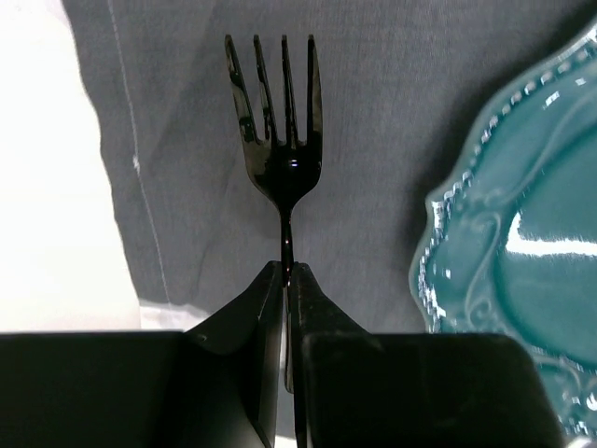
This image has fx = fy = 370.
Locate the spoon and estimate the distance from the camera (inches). not in the image
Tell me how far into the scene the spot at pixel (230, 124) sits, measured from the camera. about 6.0 in
